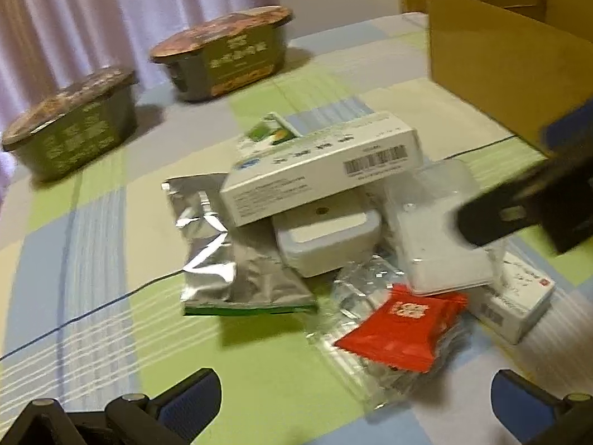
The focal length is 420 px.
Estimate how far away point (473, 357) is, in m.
0.24
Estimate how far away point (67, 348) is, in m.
0.27
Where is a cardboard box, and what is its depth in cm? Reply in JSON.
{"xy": [522, 50], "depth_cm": 32.0}
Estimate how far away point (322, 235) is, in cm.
25.3
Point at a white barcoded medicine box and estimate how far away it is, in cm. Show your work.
Pixel: (336, 158)
Endpoints: (222, 197), (415, 132)
Size in the image = √((415 - 222)² + (197 - 132)²) = 204 px
True size ≈ 11.8 cm
Distance = focal length · true size / size in the image = 420 · 11.8 / 204 = 24.3 cm
